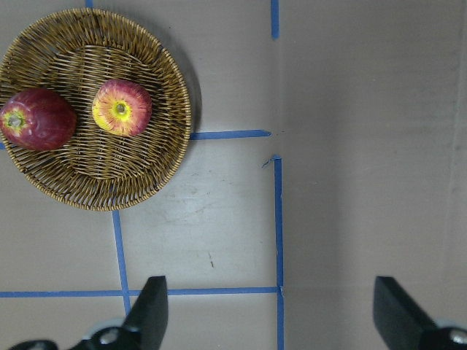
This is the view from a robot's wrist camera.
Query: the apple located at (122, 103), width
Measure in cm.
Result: About 6.6 centimeters.
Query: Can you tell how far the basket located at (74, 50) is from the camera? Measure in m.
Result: It's roughly 0.445 meters from the lens.
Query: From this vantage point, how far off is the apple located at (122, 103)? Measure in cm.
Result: Roughly 40.1 centimeters from the viewpoint.
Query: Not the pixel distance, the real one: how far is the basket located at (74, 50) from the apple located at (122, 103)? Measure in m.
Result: It comes to 0.120 meters.
